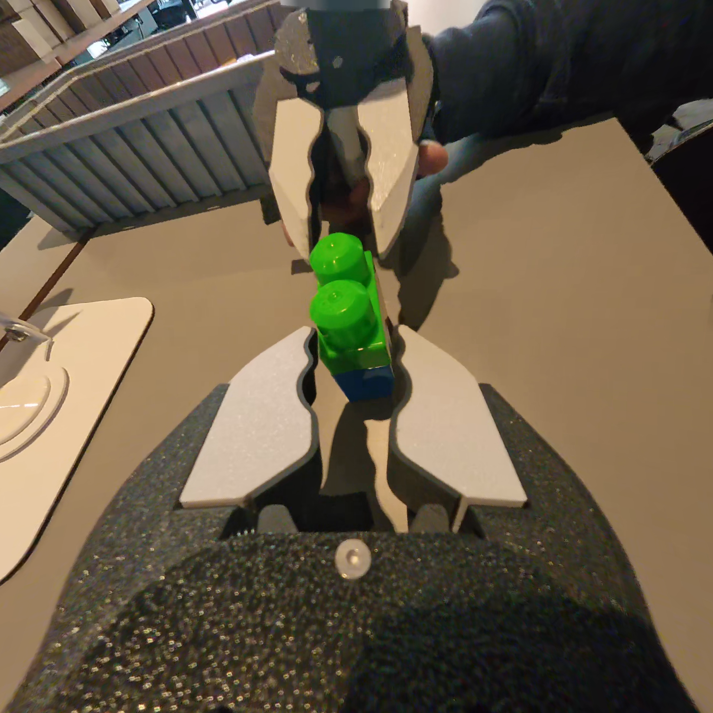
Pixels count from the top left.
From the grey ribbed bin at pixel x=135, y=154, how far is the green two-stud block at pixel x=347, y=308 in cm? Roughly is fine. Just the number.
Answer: 36
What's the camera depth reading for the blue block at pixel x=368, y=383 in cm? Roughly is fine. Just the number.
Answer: 16
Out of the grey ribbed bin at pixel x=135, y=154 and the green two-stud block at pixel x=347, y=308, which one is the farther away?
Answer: grey ribbed bin
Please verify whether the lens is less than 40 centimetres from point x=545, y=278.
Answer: Yes
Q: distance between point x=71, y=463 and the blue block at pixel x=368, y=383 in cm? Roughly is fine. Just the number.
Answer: 22
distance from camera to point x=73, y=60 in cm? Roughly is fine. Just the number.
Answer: 161
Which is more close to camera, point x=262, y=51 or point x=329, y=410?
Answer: point x=329, y=410
